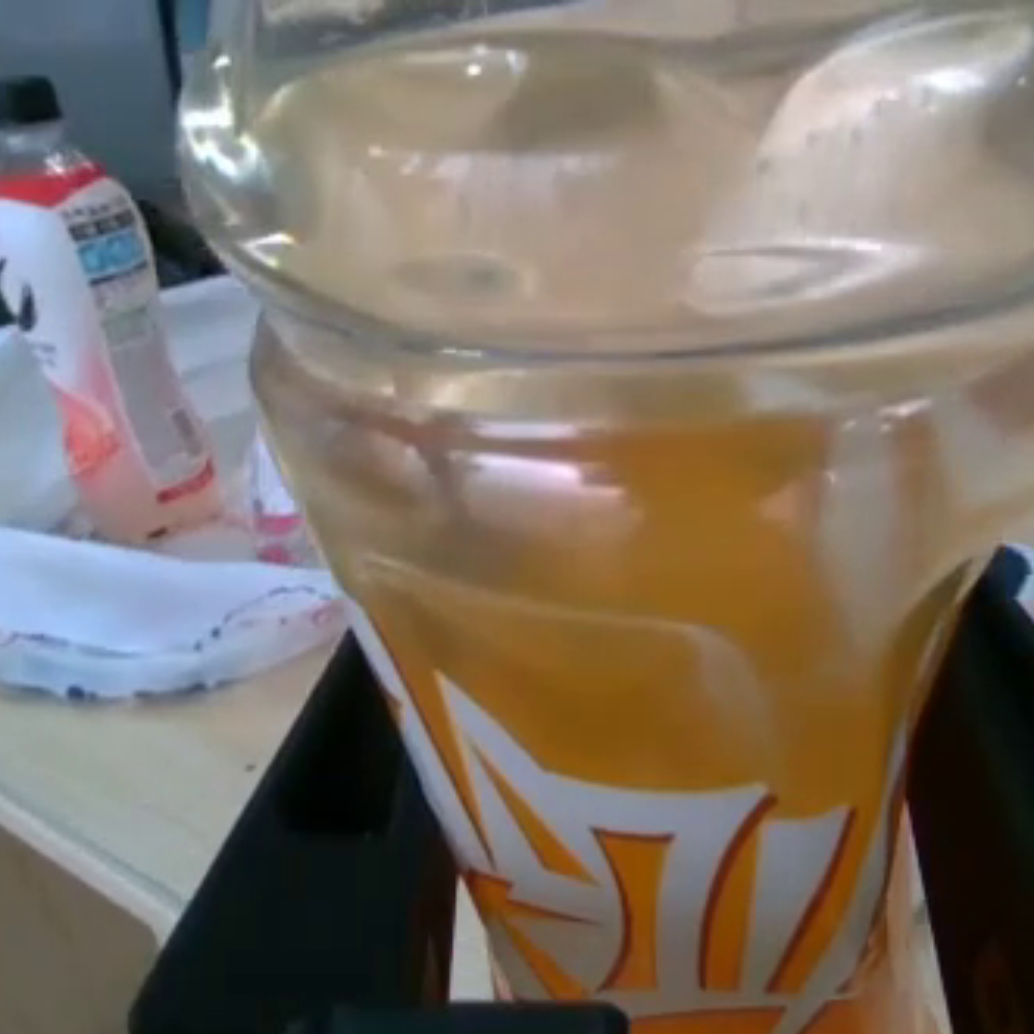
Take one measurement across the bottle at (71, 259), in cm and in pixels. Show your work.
Actual size ≈ 20.7 cm
Opposite edges: (2, 79), (175, 528)
Apparent size = √((175 − 2)² + (528 − 79)²) = 481 px
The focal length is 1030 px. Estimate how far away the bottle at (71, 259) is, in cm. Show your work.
Distance from the camera = focal length × actual size ÷ apparent size = 1030 × 20.7 ÷ 481 = 44.3 cm
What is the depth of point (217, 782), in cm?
36.4
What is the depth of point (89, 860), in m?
0.34
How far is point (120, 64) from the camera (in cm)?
72.6
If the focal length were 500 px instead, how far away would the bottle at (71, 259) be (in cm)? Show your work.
Distance from the camera = focal length × actual size ÷ apparent size = 500 × 20.7 ÷ 481 = 21.5 cm
